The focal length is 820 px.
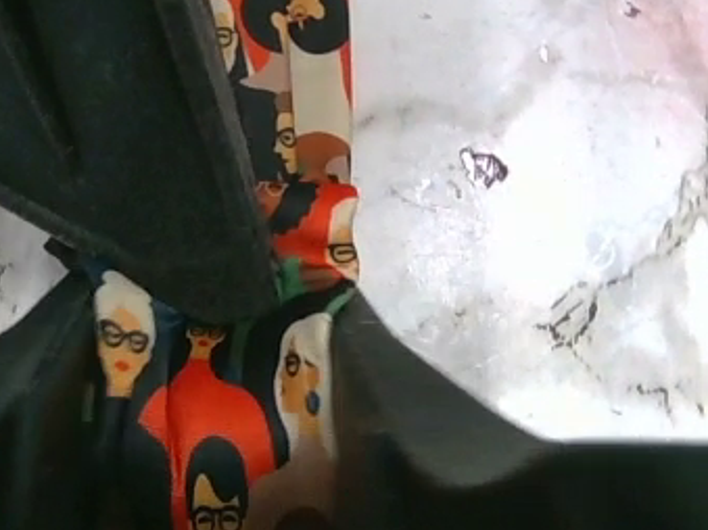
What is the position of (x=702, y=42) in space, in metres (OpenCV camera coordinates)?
(0.074, -0.047, 0.179)

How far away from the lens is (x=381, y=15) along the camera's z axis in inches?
6.63

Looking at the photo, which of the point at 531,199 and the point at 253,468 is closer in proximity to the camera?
the point at 253,468

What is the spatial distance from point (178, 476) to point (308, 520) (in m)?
0.020

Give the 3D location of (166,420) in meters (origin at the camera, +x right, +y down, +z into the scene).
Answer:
(-0.027, 0.023, 0.119)

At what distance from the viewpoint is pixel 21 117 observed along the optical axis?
0.347ft

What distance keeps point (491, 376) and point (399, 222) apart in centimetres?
3.3

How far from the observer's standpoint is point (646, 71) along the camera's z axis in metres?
0.176

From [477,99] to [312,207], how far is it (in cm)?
4.8

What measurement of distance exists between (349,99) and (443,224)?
31 mm

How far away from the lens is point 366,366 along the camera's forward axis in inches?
3.82

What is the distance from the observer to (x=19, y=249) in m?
0.148

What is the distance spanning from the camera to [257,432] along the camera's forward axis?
0.121 metres

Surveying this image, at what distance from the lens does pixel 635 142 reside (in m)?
0.172

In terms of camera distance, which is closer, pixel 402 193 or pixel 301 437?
pixel 301 437

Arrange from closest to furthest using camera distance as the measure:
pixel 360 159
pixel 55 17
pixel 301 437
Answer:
1. pixel 55 17
2. pixel 301 437
3. pixel 360 159

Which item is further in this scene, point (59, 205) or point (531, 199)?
point (531, 199)

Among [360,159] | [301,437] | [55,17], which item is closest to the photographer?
[55,17]

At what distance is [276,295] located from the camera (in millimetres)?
127

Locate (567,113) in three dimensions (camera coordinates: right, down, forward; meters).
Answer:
(0.043, -0.031, 0.171)

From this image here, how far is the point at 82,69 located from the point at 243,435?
5.7 cm

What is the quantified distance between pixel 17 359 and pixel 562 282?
0.351 ft

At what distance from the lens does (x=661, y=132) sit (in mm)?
174
